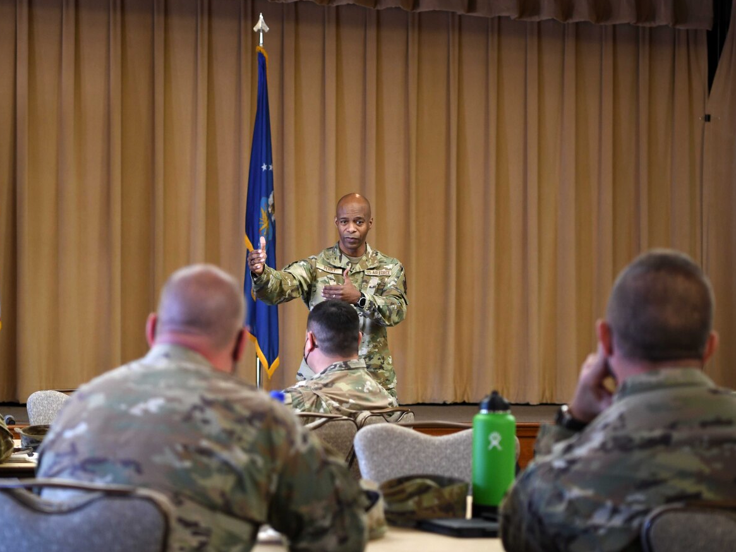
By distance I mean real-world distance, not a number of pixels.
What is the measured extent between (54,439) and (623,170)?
8368mm

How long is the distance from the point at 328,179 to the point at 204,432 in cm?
720

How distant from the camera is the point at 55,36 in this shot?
8.48 meters

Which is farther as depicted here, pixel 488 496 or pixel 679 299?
pixel 488 496

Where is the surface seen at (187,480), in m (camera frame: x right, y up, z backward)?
(-0.30, -0.34, -1.99)

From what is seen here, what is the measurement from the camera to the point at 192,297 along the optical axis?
7.36ft

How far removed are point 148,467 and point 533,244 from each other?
7860 millimetres

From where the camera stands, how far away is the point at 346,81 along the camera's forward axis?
9.26m

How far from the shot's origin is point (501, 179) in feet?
31.8

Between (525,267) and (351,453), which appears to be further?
(525,267)

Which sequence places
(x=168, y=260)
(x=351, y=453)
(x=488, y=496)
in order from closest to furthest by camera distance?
(x=488, y=496)
(x=351, y=453)
(x=168, y=260)

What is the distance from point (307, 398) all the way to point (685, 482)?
7.58 feet

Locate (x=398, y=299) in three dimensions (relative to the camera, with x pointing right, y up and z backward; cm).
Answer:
(15, -12, -618)

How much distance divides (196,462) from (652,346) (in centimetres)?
83

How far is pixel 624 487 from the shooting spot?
2.04m

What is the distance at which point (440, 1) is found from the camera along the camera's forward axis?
29.4ft

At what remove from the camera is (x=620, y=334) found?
2233 millimetres

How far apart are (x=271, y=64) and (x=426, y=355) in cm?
251

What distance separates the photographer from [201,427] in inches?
79.7

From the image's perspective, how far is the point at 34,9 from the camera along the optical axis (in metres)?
8.43

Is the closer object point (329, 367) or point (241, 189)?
point (329, 367)

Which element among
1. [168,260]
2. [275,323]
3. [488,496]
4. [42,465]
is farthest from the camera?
[168,260]

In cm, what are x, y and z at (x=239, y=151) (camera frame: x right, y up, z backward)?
(-95, 92, -895)
